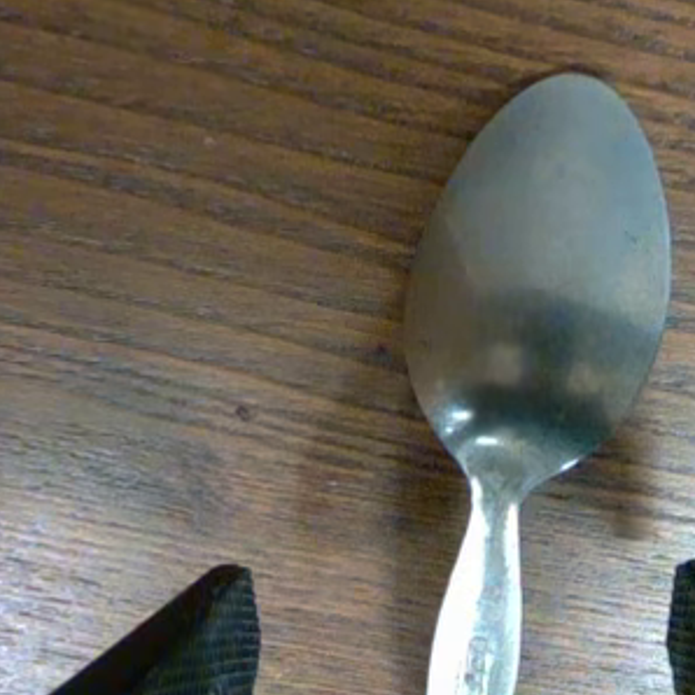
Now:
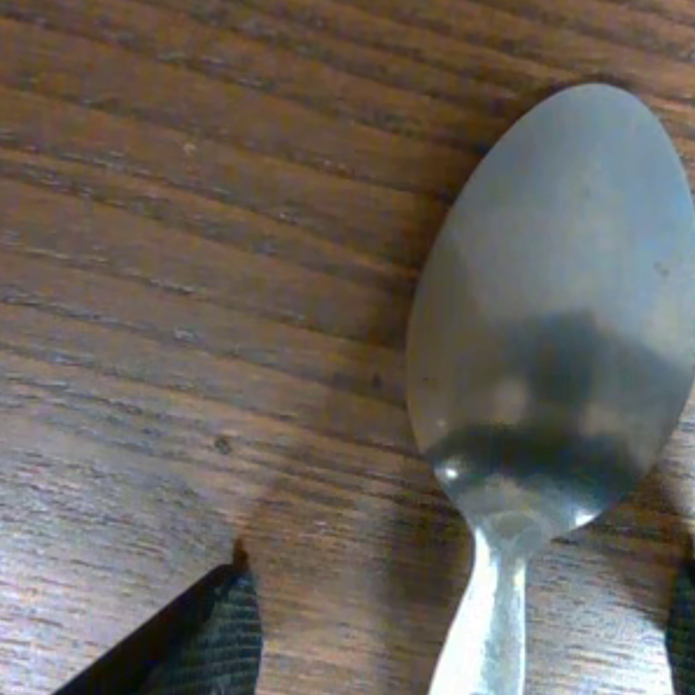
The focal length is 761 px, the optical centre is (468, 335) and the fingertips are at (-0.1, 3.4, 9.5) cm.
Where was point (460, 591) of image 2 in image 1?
[459, 544]
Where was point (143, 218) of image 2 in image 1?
[169, 206]
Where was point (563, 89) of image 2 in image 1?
[541, 80]
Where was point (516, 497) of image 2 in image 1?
[508, 455]
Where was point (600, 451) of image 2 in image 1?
[580, 409]
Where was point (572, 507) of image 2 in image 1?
[559, 462]
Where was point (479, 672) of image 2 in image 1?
[479, 616]
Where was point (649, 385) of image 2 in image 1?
[626, 344]
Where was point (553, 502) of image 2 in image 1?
[542, 458]
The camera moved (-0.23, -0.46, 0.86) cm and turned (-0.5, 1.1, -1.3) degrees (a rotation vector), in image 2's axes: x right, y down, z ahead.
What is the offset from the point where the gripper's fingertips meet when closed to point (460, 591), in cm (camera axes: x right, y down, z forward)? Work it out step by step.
In image 1: (459, 544)
Lens distortion: small
Without the rotation = (459, 544) rotated by (0.5, -1.1, 1.3) degrees = (440, 537)
Parallax in y = 537 - 591 = -54 px
Pixels from centre = 537 - 335 = 202 px
Depth = (focal length * move down - pixels from centre * move ahead) / parallax = (761 * (-0.46) - 202 * 0.86) / (-54) = (-350.06 - 173.72) / (-54) = -523.78 / (-54) = 9.7 cm
Right of the camera = (x - centre x) * depth / focal length = (460 - 468) * 9.7 / 761 = -0.1 cm
Down from the camera = (y - centre y) * depth / focal length = (591 - 335) * 9.7 / 761 = 3.3 cm
Offset = (right, down, depth) - fingertips = (-0.1, 3.3, 9.7) - (-0.1, 3.4, 9.5) = (0.0, -0.1, 0.2) cm
Would the fingertips close on that exact spot? yes
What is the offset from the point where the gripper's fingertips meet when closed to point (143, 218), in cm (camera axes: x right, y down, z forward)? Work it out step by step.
In image 1: (169, 206)
Lens distortion: small
Without the rotation = (169, 206) rotated by (0.5, -1.1, 1.3) degrees = (155, 191)
Parallax in y = 191 - 218 = -27 px
Pixels from centre = 191 - 335 = -144 px
Depth = (focal length * move down - pixels from centre * move ahead) / parallax = (761 * (-0.46) - (-144) * 0.86) / (-27) = (-350.06 - (-123.84)) / (-27) = -226.22 / (-27) = 8.4 cm
Right of the camera = (x - centre x) * depth / focal length = (143 - 468) * 8.4 / 761 = -3.6 cm
Down from the camera = (y - centre y) * depth / focal length = (218 - 335) * 8.4 / 761 = -1.3 cm
Offset = (right, down, depth) - fingertips = (-3.6, -1.3, 8.4) - (-0.1, 3.4, 9.5) = (-3.5, -4.7, -1.1) cm
Would the fingertips close on that exact spot? no
